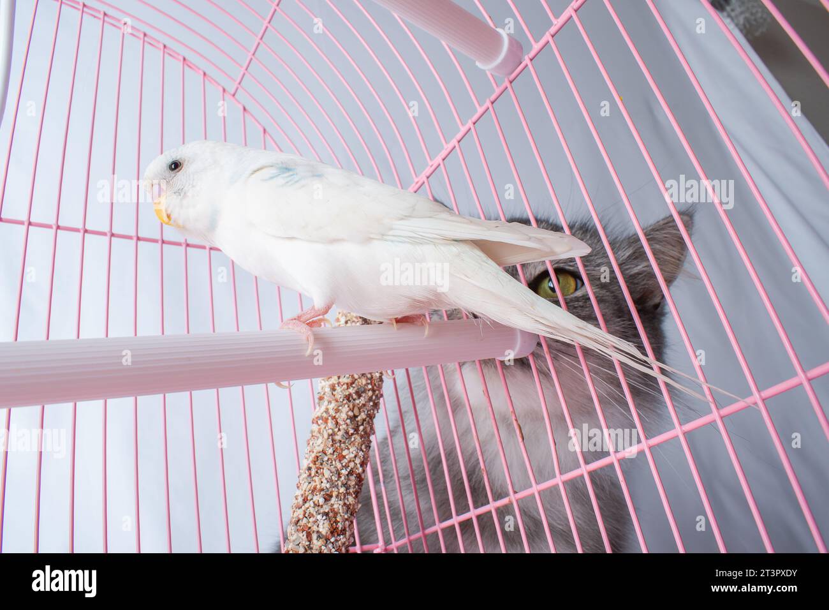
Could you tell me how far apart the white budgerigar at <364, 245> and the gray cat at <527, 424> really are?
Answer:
203mm
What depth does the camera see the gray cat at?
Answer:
380mm
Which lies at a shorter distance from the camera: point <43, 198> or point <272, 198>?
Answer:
Point <272, 198>
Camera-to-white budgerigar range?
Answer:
211mm
